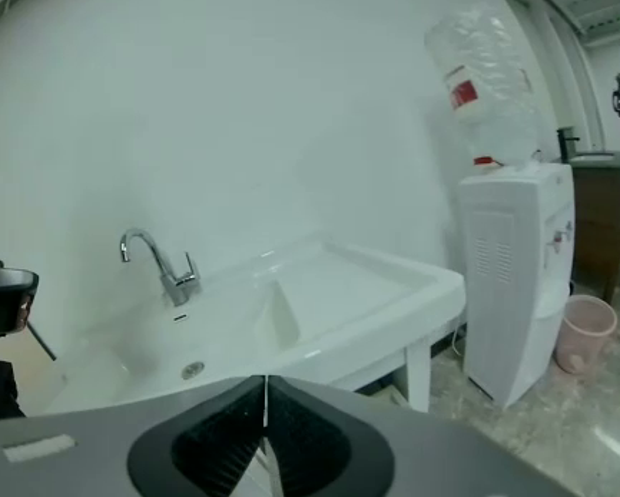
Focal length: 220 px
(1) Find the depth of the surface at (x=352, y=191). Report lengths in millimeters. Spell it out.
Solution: Seven hundred forty-two millimetres
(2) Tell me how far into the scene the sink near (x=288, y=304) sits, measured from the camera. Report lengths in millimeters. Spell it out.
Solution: Four hundred twenty-seven millimetres
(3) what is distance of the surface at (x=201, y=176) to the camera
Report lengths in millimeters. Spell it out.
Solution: Six hundred one millimetres
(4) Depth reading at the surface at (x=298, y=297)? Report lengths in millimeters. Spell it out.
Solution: Four hundred forty-two millimetres
